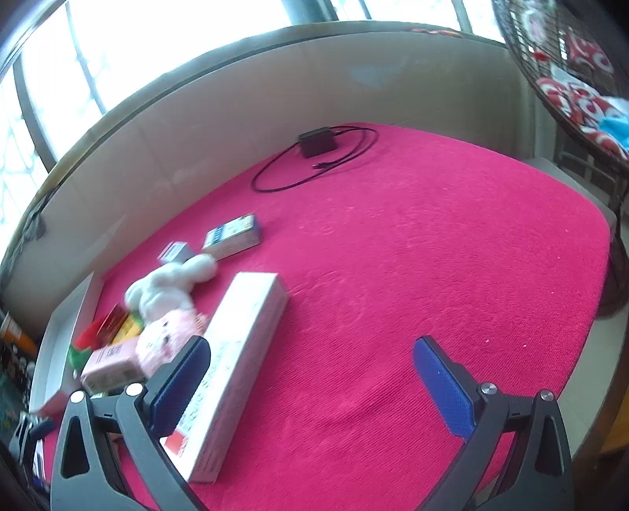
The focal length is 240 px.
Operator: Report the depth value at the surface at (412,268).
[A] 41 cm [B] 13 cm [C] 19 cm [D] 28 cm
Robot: [C]
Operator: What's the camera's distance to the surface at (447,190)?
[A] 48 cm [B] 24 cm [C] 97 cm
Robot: [B]
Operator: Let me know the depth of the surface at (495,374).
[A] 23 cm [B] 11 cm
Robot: [B]
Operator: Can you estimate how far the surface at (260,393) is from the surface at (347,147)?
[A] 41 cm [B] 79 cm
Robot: [A]
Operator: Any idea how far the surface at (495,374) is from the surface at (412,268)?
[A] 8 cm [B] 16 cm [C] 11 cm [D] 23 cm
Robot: [C]
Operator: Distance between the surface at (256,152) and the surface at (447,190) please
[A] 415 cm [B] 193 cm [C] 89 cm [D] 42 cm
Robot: [D]
